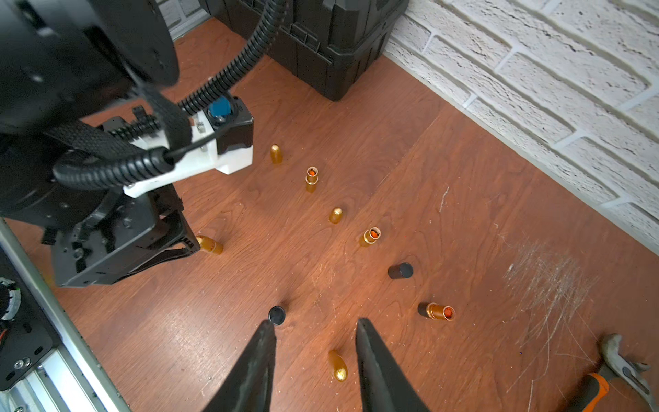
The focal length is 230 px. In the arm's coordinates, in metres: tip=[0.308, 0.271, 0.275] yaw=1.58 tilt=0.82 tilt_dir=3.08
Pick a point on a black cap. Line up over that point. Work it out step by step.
Black cap: at (400, 271)
Spot straight below the gripper: (306, 306)
Error right in the image ~ 0.128 m
Error up in the image ~ 0.044 m
Image right, in the arm's axes = (cos(yaw), sin(yaw)) = (cos(1.58), sin(1.58)) = (-0.009, 1.000)
Image up, in the arm's axes = (-sin(yaw), cos(yaw)) = (-1.000, -0.009)
Move = error right * image right + error up * image up = 0.128 * (-0.009, 1.000) + 0.044 * (-1.000, -0.009) = (-0.045, 0.128) m
New position = tip + move = (0.308, 0.271) + (-0.045, 0.128) = (0.263, 0.399) m
Distance to move = sqrt((-0.045)**2 + 0.128**2) = 0.136 m
Lined up before moving (within 0.02 m)? 0.136 >= 0.02, so no
